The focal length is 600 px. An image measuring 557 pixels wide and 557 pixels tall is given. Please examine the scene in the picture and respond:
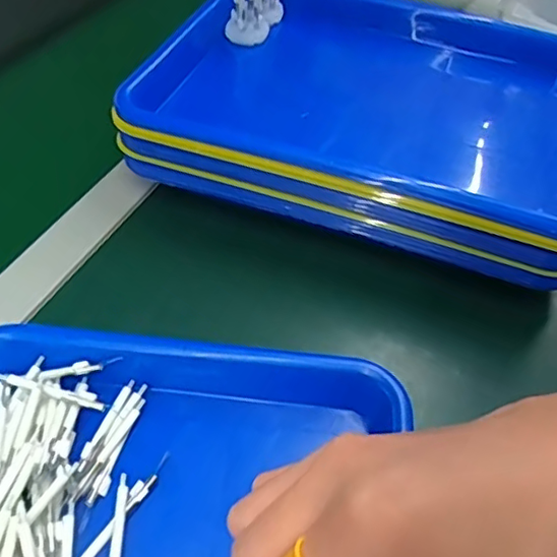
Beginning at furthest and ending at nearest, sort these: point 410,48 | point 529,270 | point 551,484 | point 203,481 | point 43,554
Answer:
point 410,48 > point 529,270 > point 203,481 > point 43,554 > point 551,484

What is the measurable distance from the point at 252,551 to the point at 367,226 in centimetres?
22.7

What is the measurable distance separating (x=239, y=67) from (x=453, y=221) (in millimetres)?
248

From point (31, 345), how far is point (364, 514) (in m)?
0.221

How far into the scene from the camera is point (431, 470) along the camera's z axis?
0.204 meters

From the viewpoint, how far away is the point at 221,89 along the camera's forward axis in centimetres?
51.1

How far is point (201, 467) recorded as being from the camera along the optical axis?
12.39 inches

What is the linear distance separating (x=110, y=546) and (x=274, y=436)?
98mm

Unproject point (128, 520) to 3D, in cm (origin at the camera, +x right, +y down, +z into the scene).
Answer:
(-7.1, 11.4, 29.0)

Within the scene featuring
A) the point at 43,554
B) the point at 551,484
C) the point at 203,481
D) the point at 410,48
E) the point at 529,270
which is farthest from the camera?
the point at 410,48

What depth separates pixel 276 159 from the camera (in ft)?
1.238

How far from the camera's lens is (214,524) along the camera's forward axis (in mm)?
299

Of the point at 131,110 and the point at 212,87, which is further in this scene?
the point at 212,87

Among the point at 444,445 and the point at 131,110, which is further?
the point at 131,110

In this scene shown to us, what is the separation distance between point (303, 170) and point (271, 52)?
0.607ft

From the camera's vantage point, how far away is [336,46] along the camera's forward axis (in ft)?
1.689

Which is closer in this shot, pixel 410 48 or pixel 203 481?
pixel 203 481

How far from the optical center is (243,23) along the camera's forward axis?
483mm

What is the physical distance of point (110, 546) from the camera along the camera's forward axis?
0.280 meters

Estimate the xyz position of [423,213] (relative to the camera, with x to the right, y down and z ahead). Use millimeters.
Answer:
(89, -40, 364)

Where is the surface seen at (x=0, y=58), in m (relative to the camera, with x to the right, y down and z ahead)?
(-0.712, -0.565, 1.527)

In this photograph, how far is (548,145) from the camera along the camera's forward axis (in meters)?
0.426

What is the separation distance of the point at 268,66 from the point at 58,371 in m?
0.313
